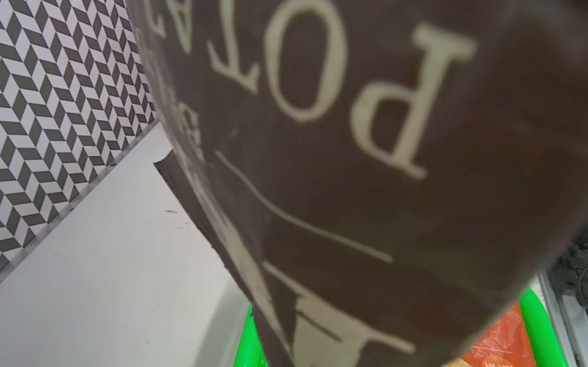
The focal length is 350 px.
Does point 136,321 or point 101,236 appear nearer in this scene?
point 136,321

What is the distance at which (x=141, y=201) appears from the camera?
0.575 m

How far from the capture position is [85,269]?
0.474 meters

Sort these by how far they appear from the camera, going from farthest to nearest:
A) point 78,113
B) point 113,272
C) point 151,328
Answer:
point 78,113 > point 113,272 > point 151,328

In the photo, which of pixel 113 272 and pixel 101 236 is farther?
pixel 101 236

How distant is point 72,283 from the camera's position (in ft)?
1.502

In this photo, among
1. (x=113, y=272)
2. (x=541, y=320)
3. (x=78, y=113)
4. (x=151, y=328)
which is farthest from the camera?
(x=78, y=113)

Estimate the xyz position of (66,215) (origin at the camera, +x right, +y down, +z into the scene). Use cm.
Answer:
(-36.8, 5.2, 56.2)

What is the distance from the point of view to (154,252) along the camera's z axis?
0.493 meters

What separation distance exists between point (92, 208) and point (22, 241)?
0.101m

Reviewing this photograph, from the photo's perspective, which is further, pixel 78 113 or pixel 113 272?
pixel 78 113

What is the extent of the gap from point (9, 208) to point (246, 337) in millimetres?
419

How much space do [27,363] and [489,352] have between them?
48.1cm

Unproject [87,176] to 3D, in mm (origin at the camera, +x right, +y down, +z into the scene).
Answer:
(-363, -8, 616)

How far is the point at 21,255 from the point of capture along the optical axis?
50.3 centimetres

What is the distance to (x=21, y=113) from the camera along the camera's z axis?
1.637ft

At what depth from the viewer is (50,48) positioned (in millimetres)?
533

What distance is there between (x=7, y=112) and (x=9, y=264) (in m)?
0.200

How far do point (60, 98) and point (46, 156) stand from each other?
8.9cm

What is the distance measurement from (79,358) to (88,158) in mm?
346

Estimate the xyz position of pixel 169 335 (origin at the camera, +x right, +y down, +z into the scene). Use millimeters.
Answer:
(-145, 169, 396)

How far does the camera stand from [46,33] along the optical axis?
52.6cm

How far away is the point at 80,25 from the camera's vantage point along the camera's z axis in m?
0.580
